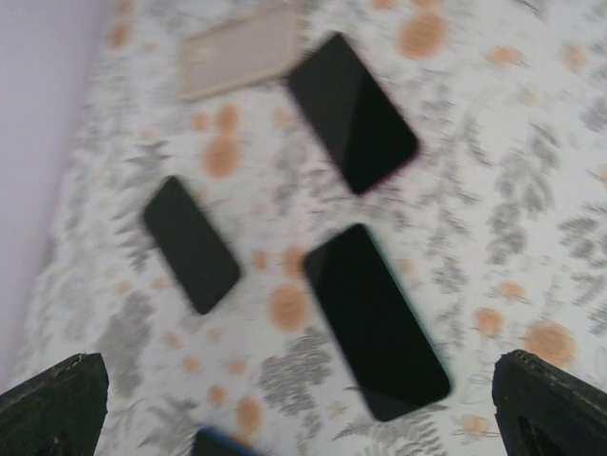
1. Relative to the camera, is the spot at (67, 128) farther off than the spot at (375, 258)? Return JSON.
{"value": true}
2. Okay, the spot at (362, 401) versus the spot at (110, 86): which one's closer to the camera? Return JSON.
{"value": "spot at (362, 401)"}
3. Can you estimate how far the spot at (362, 401) is from the spot at (465, 254)? Measure in metres. Return JSON.
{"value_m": 0.140}
4. please estimate depth for the spot at (465, 254)
Measure in metres. Return JSON.
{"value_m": 0.307}
